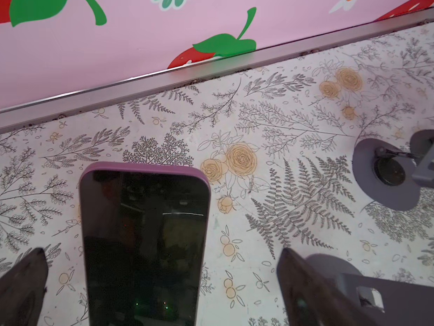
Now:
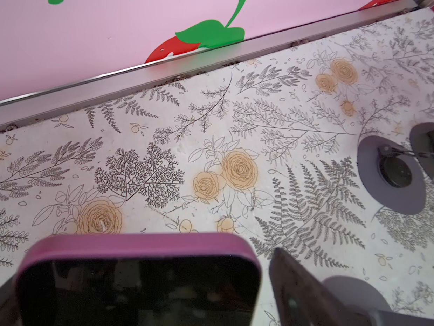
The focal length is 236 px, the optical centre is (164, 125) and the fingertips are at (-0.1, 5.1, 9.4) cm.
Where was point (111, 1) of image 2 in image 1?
[141, 21]
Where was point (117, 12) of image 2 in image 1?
[145, 29]
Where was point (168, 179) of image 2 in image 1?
[180, 163]
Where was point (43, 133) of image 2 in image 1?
[85, 121]
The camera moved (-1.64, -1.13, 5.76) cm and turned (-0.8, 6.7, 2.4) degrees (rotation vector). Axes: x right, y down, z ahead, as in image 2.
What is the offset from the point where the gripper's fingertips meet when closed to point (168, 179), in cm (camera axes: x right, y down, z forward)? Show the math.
Match in image 1: (180, 163)
Lens distortion: small
Corrected for the turn = (180, 163) rotated by (0.8, -6.7, -2.4) degrees = (154, 159)
Shift in y = 159 - 179 = -20 px
Pixels from centre = 159 - 125 = 34 px
Depth = (focal length * move down - pixels from centre * move ahead) / shift = (236 * (-1.13) - 34 * 5.76) / (-20) = (-266.68 - 195.84) / (-20) = -462.52 / (-20) = 23.1 cm
Right of the camera: about 0.4 cm
Down from the camera: about 5.0 cm
Offset = (right, down, depth) - fingertips = (0.4, 5.0, 23.1) - (-0.1, 5.1, 9.4) = (0.5, -0.1, 13.7) cm
Is that point where the fingertips would close? no
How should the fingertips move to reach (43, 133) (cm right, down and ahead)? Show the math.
Match in image 1: (85, 121)
Lens distortion: small, but non-square pixels can throw off triangulation
Depth by eye: about 23.3 cm
Right of the camera = (x - centre x) * depth / focal length = (43 - 164) * 23.3 / 236 = -11.9 cm
Down from the camera = (y - centre y) * depth / focal length = (133 - 125) * 23.3 / 236 = 0.8 cm
Offset = (right, down, depth) - fingertips = (-11.9, 0.8, 23.3) - (-0.1, 5.1, 9.4) = (-11.8, -4.3, 13.9) cm
Is that point where the fingertips would close? no
